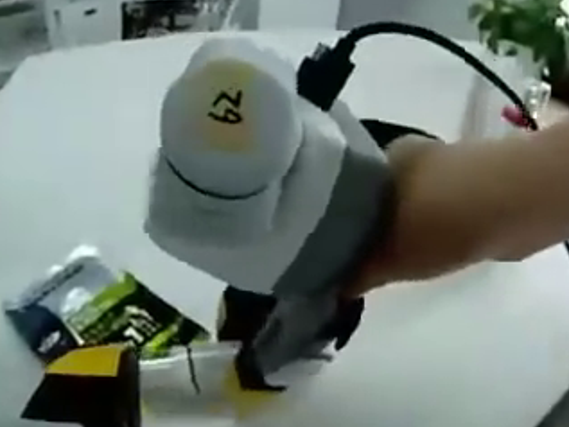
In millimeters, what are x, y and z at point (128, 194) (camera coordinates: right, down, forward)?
(-176, -17, 402)

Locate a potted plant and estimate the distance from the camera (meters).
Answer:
[539,33], 0.756 meters

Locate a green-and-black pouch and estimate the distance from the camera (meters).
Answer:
(96, 305), 0.278 meters

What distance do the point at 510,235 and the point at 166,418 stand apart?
22.6 centimetres

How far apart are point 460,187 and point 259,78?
76 mm

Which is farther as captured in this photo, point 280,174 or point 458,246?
point 458,246

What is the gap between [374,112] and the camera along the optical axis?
0.63 metres

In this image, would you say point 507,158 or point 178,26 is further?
point 178,26

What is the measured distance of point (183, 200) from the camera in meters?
0.10

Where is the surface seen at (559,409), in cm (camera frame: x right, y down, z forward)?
(19.6, 16.0, 20.5)

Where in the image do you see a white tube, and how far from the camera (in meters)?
[178, 374], 0.219 meters

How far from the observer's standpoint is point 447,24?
256.5cm

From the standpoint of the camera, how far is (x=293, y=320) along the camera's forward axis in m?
0.16

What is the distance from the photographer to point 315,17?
2.86 metres

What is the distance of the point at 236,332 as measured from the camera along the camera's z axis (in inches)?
9.14

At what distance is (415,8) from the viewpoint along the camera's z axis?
9.106 ft

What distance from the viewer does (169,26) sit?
116.07 inches

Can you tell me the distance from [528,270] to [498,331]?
3.93 inches

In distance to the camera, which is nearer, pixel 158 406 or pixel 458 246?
pixel 458 246

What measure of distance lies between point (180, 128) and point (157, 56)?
0.88 metres
